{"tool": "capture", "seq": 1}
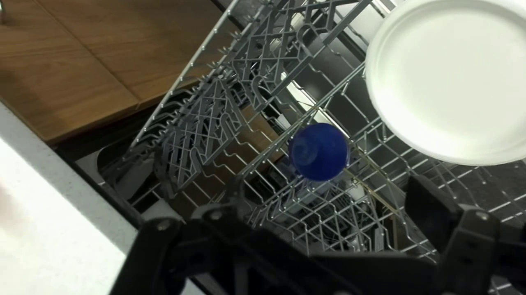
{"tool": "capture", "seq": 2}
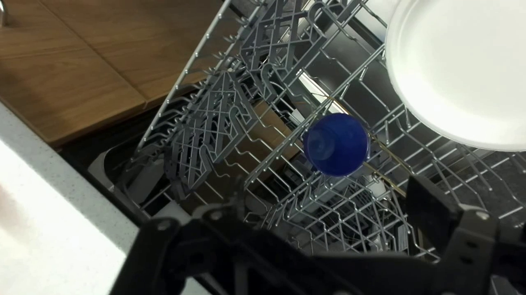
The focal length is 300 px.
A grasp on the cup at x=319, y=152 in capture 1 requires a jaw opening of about 0.08 m.
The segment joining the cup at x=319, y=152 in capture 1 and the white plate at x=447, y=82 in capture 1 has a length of 0.17 m.
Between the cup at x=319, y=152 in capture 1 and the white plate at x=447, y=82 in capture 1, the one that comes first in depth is the white plate.
